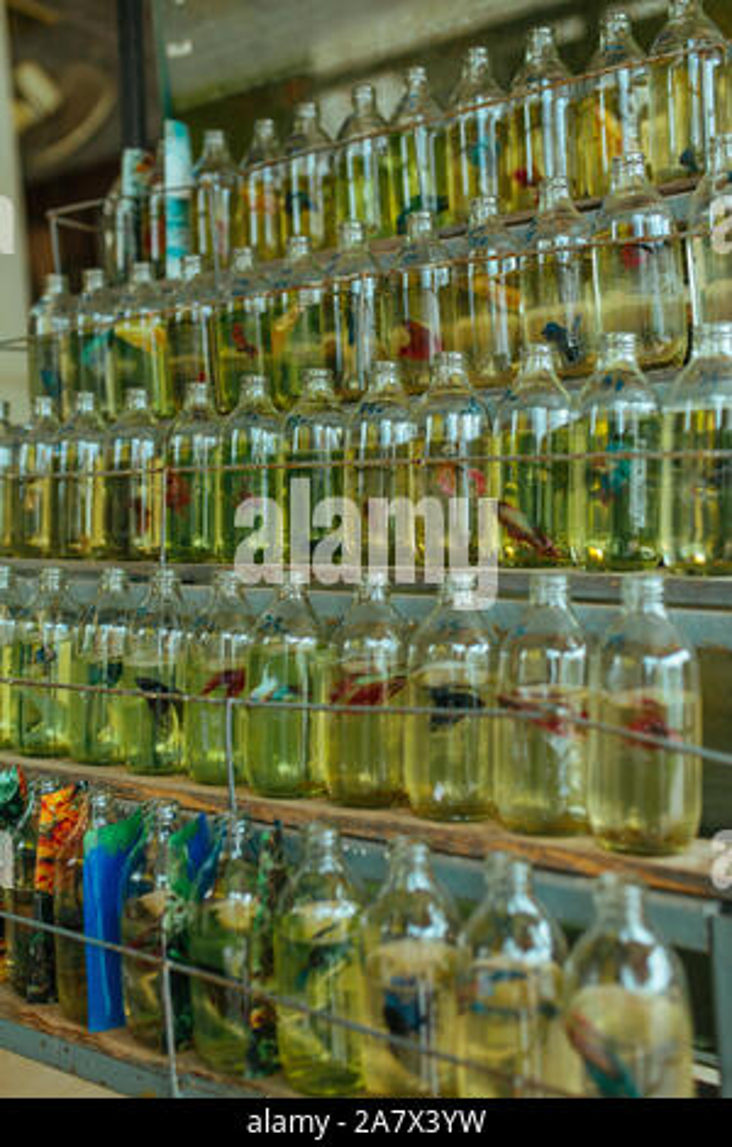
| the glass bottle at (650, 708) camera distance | 1.16 m |
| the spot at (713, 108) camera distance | 1.42 m |
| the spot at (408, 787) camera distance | 1.28 m |
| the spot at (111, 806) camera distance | 1.40 m |
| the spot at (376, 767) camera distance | 1.30 m |
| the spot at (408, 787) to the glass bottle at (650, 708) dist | 0.20 m |
